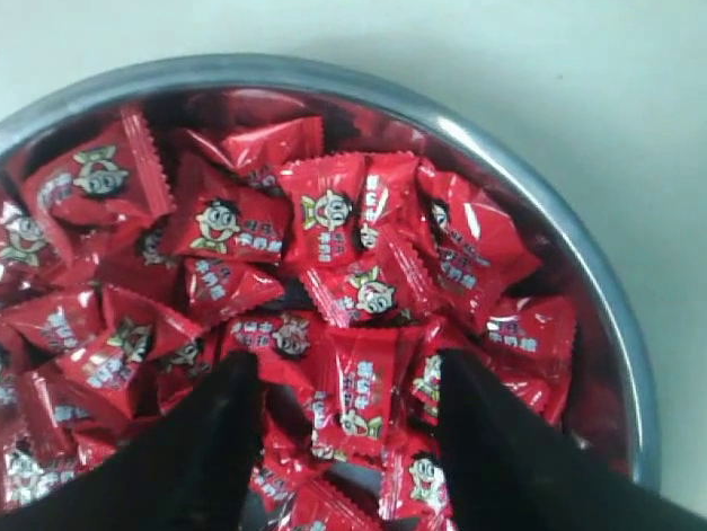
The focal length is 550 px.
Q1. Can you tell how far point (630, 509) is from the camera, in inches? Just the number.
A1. 2.6

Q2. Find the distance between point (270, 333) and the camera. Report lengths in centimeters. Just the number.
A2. 17.7

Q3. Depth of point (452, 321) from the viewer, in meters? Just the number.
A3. 0.177

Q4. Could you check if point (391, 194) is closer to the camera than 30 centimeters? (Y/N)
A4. Y

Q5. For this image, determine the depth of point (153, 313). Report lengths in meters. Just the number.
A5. 0.169

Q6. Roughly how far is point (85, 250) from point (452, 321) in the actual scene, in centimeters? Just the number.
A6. 11.0

